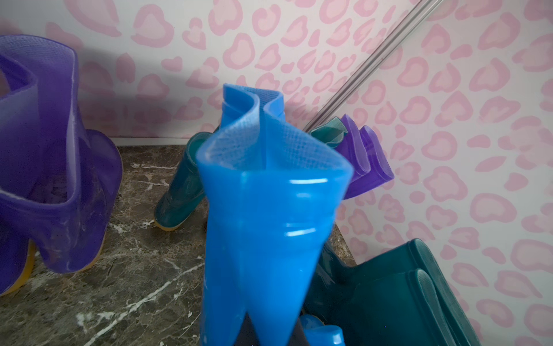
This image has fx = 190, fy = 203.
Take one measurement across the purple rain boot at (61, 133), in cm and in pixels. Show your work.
Actual size ≈ 26.5 cm
Edges: (61, 44), (61, 272)
Apparent size = 272 - 44 = 228 px
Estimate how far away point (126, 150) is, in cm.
42.6
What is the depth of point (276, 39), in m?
0.42
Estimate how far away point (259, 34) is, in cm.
39.2
